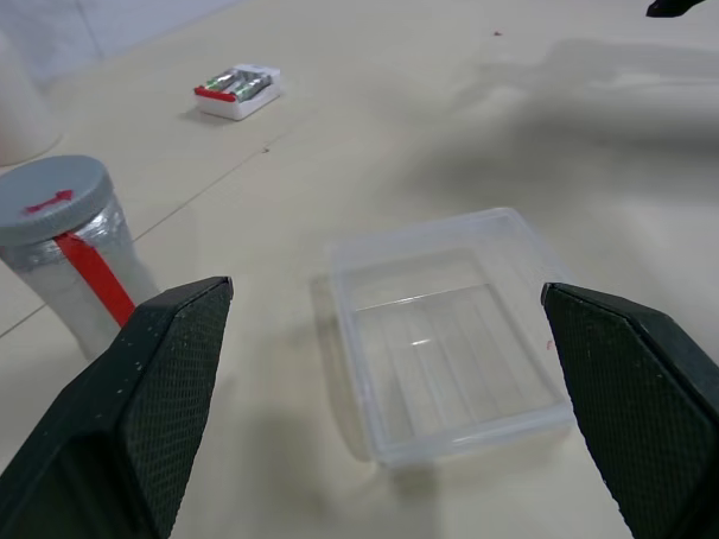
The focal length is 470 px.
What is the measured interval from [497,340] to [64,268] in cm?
20.3

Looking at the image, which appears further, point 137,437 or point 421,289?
point 421,289

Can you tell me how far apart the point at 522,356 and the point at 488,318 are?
1.14 inches

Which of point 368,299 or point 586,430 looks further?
point 368,299

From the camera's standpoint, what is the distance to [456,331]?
0.825ft

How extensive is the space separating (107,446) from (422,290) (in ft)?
0.752

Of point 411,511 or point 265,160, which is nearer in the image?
point 411,511

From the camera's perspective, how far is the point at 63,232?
0.584ft

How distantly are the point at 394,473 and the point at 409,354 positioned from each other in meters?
0.062

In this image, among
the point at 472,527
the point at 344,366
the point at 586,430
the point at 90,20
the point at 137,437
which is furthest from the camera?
the point at 90,20

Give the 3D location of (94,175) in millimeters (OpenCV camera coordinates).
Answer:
(-109, -39, 190)

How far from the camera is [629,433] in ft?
0.235

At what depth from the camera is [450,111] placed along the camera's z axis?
1.418ft

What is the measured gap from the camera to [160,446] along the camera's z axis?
0.216 ft

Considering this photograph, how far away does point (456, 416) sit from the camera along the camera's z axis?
215 millimetres

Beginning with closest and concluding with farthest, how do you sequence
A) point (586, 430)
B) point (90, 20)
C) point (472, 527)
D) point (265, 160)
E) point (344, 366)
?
point (586, 430) → point (472, 527) → point (344, 366) → point (265, 160) → point (90, 20)

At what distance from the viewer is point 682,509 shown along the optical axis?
0.203 feet

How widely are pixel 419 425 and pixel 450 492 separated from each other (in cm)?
3.1

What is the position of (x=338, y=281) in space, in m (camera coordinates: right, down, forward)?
(-0.013, 0.008, 0.290)

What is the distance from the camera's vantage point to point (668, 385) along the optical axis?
0.064m

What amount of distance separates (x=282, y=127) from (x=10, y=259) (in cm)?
30.4

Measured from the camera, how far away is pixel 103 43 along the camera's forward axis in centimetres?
63.7

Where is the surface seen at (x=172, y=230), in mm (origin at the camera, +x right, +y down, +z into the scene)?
(-141, -29, 352)
